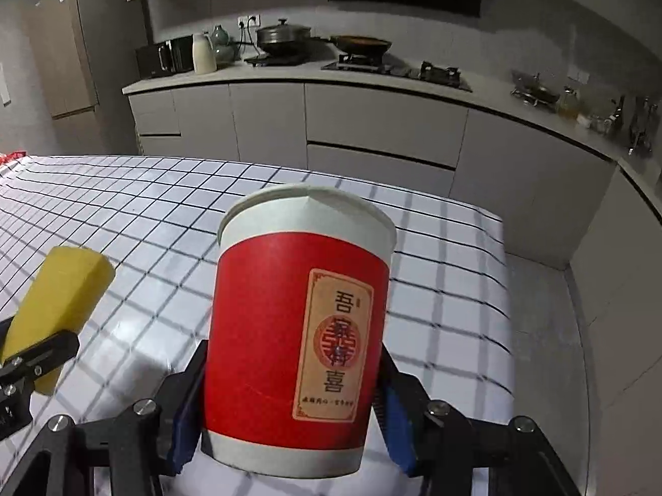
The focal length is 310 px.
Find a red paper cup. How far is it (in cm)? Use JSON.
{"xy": [304, 261], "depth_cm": 8.4}
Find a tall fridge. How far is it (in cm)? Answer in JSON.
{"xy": [85, 38], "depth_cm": 126.7}
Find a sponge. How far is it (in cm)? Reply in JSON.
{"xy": [74, 277], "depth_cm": 15.8}
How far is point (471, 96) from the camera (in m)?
1.018
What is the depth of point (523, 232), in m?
1.303
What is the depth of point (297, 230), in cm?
8.6
